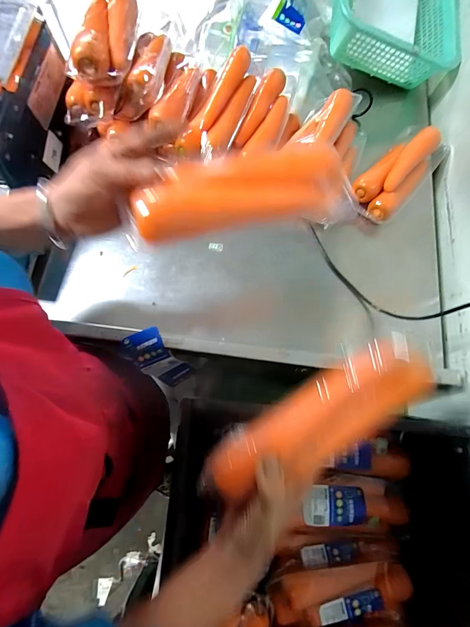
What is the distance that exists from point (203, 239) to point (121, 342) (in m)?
0.234

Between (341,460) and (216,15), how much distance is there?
0.930 m

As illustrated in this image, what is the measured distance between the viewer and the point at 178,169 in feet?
0.891

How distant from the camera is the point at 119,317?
0.489 m

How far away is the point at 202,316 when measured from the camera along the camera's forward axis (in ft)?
1.657

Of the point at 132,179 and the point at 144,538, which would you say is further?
the point at 144,538

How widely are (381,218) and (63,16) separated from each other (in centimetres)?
97.3

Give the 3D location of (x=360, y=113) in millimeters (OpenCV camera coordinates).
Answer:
(263, -417, 609)

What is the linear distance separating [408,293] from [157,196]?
1.514ft

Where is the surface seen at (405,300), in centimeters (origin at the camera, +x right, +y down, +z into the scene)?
(30.3, -2.3, 51.8)

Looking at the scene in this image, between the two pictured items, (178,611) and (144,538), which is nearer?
(178,611)

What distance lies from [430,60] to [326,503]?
81.2 cm

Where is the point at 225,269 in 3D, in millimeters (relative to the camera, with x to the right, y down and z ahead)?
(-18, -81, 532)

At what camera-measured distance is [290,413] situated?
253 mm

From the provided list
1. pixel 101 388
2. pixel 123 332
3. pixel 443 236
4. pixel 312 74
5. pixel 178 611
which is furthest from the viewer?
pixel 312 74

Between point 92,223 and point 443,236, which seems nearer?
point 92,223

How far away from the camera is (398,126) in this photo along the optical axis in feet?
2.100

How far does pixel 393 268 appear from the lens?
0.530 m

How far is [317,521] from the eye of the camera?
466mm

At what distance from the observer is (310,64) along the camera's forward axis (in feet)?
1.938

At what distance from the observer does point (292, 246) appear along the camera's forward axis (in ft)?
1.735

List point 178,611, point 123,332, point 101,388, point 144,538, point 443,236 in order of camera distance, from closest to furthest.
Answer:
1. point 178,611
2. point 101,388
3. point 123,332
4. point 443,236
5. point 144,538

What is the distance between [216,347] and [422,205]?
46.1 centimetres
